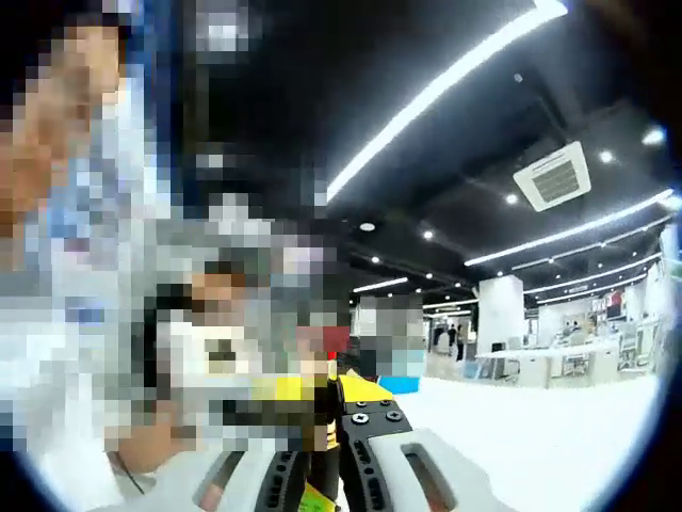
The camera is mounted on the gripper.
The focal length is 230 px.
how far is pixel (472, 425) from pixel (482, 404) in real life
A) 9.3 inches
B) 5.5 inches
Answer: A
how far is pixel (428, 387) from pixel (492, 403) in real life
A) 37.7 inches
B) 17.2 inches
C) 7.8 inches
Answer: B
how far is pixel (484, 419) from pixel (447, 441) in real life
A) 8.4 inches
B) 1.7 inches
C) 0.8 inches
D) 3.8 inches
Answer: A
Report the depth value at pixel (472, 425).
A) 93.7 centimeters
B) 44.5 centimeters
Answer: B
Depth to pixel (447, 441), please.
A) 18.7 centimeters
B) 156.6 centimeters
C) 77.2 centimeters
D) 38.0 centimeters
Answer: D
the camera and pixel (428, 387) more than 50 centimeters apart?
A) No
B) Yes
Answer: B
